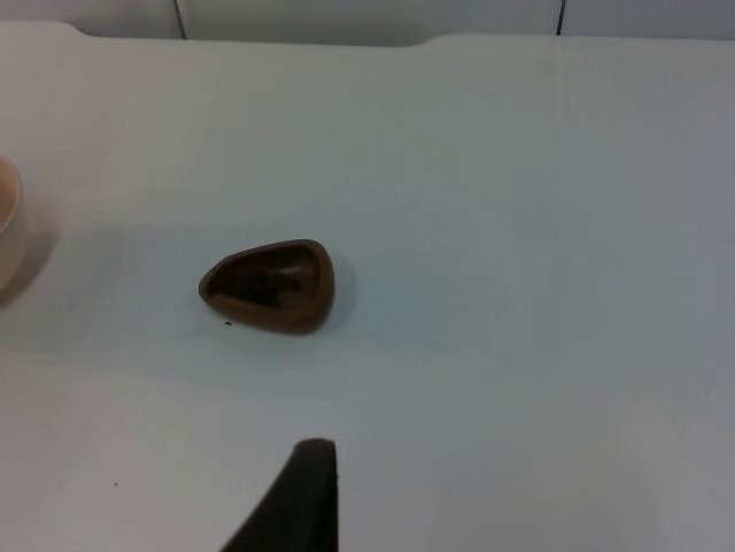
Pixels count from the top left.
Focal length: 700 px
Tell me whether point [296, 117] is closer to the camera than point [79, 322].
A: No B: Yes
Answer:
A
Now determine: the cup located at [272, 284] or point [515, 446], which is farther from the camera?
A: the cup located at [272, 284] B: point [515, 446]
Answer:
A
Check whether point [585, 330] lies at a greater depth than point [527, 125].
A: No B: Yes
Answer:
A
